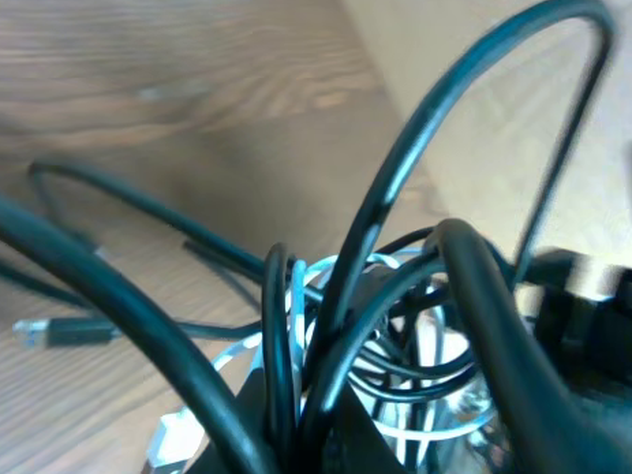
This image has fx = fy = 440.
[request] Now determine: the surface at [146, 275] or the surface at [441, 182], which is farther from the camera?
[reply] surface at [441, 182]
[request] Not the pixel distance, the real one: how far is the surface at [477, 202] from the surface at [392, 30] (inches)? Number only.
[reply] 13.6
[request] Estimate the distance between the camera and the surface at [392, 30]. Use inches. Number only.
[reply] 31.3
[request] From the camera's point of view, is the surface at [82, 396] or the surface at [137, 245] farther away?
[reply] surface at [137, 245]
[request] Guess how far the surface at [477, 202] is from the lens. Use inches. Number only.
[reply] 32.1
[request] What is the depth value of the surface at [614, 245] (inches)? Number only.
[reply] 28.6
